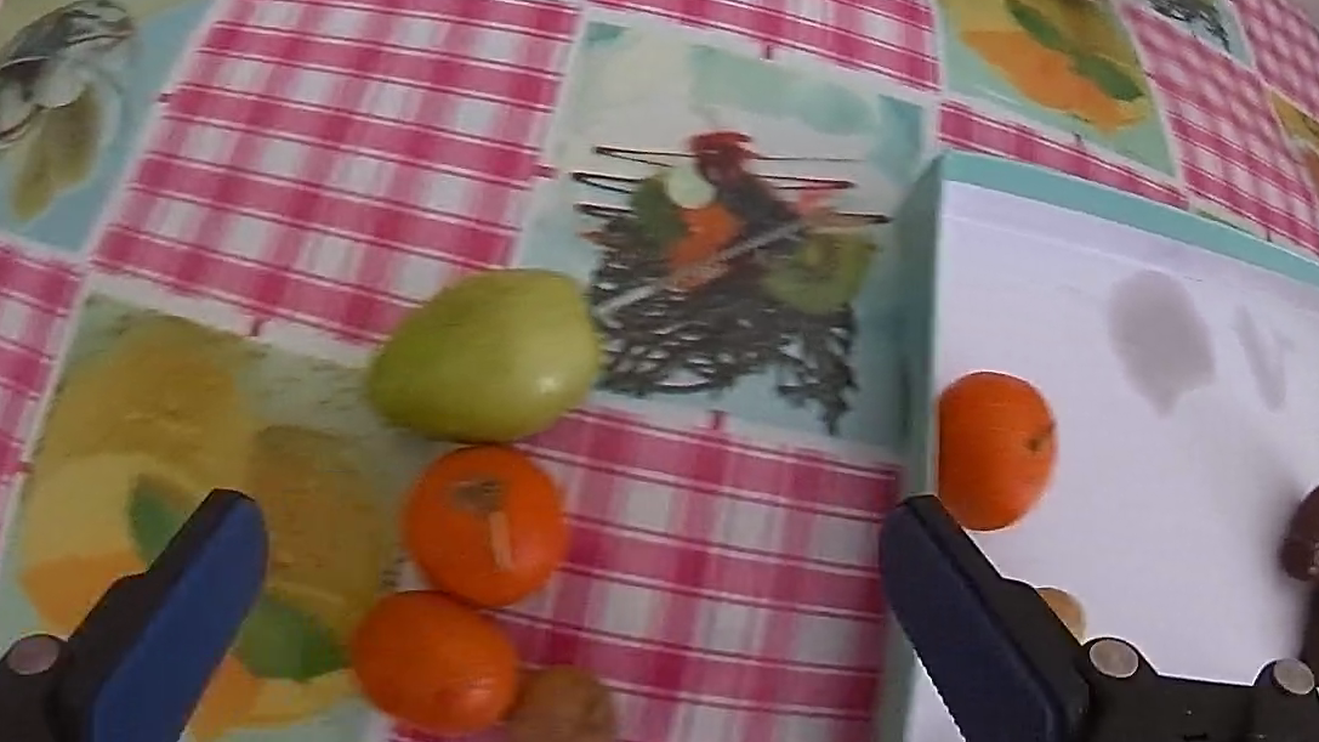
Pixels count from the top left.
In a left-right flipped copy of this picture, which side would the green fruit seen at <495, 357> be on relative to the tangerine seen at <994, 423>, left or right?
Right.
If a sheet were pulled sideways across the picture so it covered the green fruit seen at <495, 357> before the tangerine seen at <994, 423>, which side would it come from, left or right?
Left.
